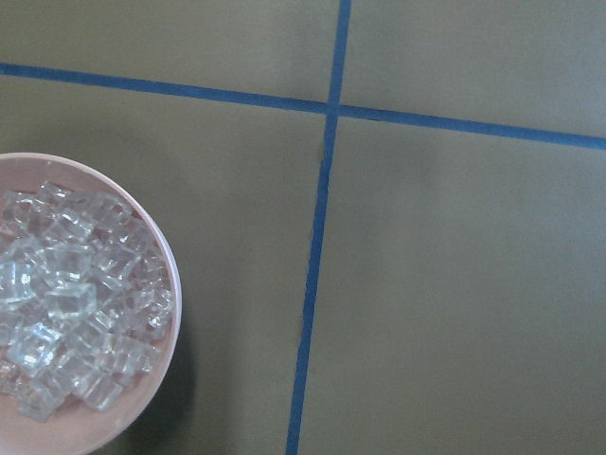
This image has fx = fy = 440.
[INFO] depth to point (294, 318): 38.3 centimetres
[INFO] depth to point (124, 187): 38.8 centimetres
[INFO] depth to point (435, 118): 39.9 centimetres
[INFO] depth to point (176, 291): 32.5 centimetres
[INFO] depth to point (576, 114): 40.2 centimetres
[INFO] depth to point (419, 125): 39.8 centimetres
